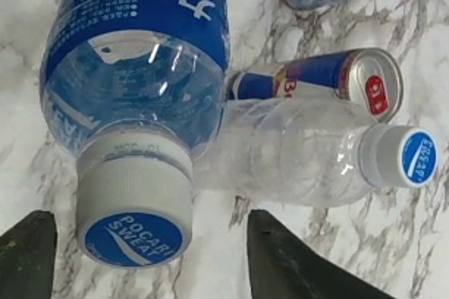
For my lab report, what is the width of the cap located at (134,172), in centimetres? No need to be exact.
3

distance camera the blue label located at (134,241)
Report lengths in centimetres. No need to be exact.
14

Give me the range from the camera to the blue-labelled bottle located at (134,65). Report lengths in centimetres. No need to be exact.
15

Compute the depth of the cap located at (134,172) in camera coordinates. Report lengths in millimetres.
137

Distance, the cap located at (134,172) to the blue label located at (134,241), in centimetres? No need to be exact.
2

